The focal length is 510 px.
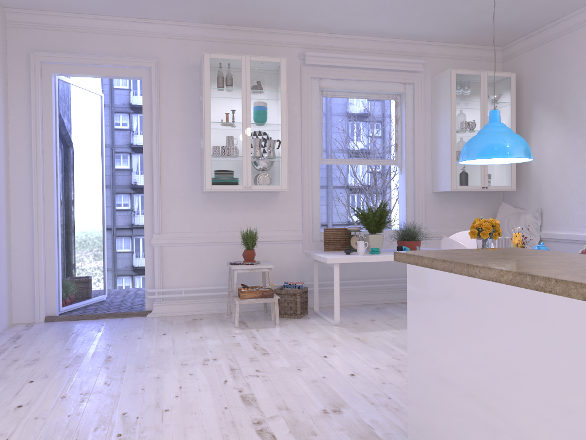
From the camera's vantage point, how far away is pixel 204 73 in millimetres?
4800

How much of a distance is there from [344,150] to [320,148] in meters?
0.29

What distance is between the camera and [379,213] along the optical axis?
16.4ft

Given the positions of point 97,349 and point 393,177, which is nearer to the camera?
point 97,349

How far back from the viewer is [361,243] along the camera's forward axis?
4698 mm

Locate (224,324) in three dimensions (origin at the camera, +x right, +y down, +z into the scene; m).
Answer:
(-0.63, 0.96, 4.67)

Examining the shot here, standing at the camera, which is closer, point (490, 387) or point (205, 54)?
point (490, 387)

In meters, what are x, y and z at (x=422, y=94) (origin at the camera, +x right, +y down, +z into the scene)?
(1.47, -1.43, 5.79)

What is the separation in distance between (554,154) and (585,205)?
657 mm

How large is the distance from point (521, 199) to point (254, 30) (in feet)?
11.4

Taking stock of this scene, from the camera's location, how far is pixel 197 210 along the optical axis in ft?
17.0

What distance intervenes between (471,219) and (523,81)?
1653 mm

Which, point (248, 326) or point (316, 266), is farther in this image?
point (316, 266)

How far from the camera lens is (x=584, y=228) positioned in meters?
4.91

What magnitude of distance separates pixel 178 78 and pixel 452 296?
4.07 metres

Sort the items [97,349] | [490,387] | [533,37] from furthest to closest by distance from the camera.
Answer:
[533,37]
[97,349]
[490,387]

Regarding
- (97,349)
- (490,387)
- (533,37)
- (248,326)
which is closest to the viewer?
(490,387)

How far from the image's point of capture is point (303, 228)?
5451 millimetres

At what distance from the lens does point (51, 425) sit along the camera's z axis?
97.5 inches

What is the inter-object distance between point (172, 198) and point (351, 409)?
316 cm

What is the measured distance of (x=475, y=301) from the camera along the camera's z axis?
1744mm

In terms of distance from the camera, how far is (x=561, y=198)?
518 centimetres

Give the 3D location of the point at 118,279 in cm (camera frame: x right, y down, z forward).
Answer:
(-281, 96, 819)
